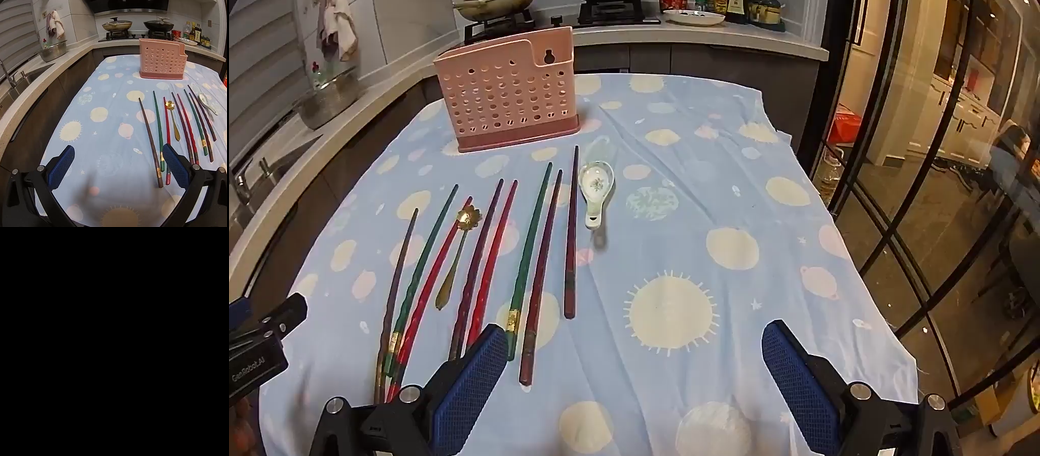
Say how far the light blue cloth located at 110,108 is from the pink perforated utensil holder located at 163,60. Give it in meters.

Close to 0.252 m.

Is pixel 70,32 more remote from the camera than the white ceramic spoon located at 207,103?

Yes

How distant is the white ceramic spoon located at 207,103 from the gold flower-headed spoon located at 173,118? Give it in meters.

Just about 0.160 m.

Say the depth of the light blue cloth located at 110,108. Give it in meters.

It's about 0.290 m away.

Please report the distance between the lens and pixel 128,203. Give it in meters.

0.133 m, roughly.

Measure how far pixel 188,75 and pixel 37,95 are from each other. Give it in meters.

approx 0.661 m

